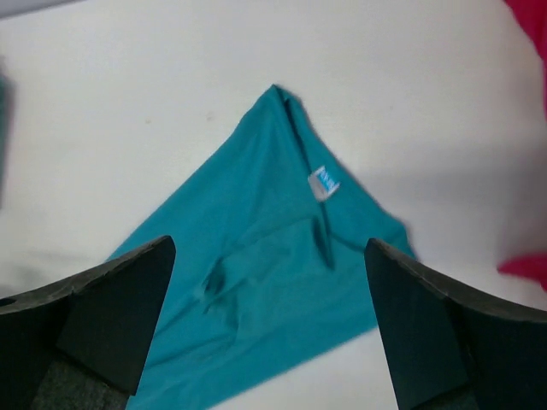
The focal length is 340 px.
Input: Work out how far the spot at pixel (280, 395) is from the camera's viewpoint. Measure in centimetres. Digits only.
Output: 36
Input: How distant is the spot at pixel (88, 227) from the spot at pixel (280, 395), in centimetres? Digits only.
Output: 32
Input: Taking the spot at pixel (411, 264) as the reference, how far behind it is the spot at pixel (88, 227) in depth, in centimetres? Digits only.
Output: 32
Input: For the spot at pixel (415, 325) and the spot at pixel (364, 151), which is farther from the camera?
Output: spot at pixel (364, 151)
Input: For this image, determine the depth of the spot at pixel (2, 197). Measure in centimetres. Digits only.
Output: 49
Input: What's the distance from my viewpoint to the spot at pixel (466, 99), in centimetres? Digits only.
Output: 27
